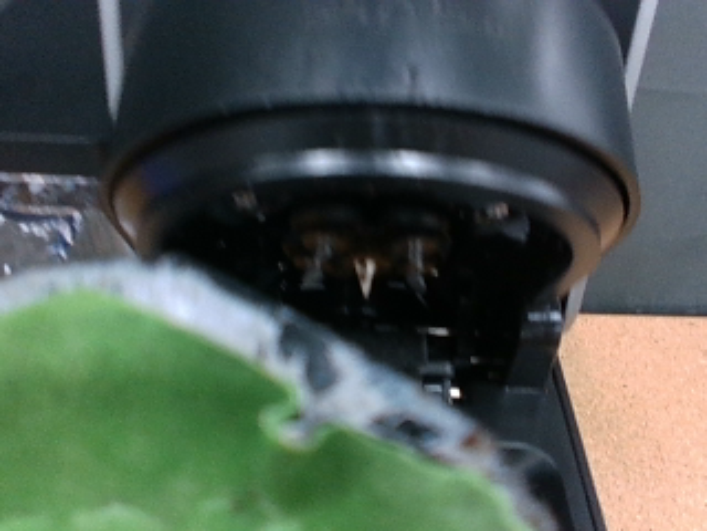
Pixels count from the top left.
> What's the z-distance of point (562, 434) from the camera?
6.9 inches, roughly.
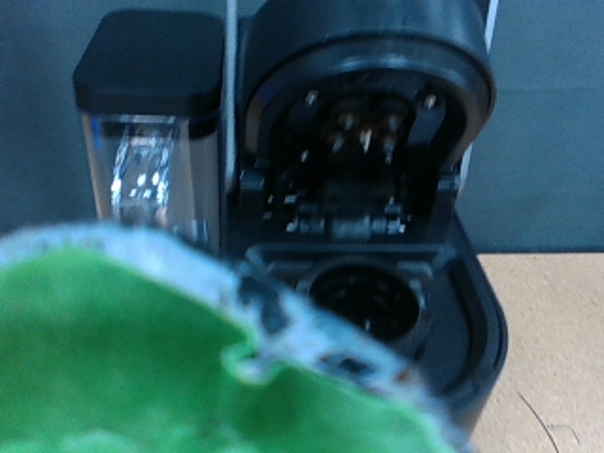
> What's the z-distance of point (195, 178) from the camera?
13.3 inches, roughly.
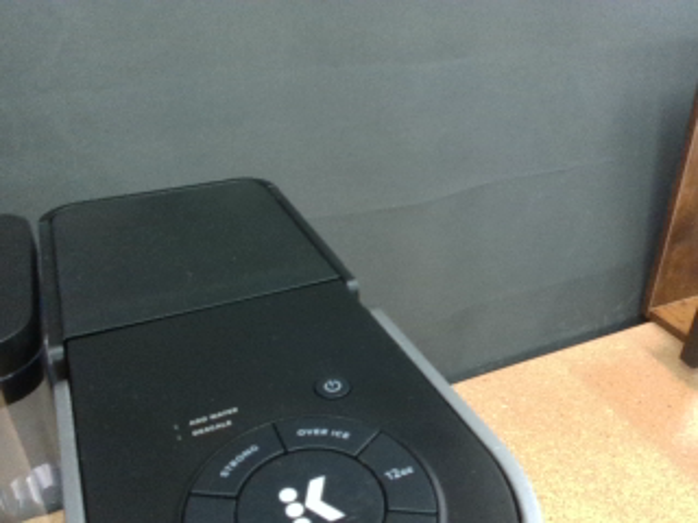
> What's the z-distance of point (251, 18) from the camera?
19.8 inches, roughly.
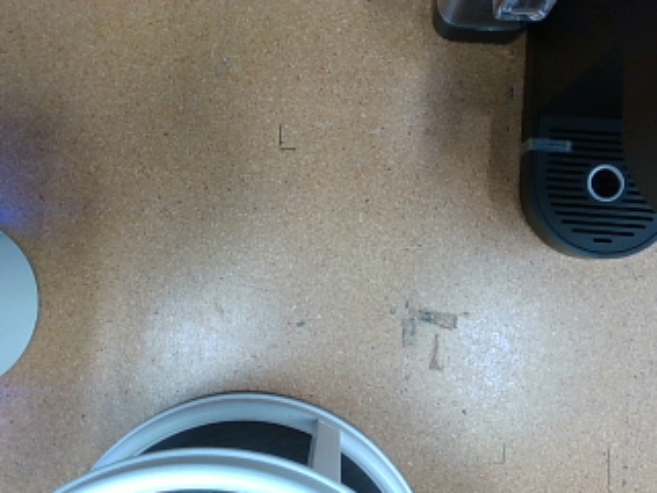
> What's the z-distance of point (327, 124) from the camera?
20.5 inches, roughly.
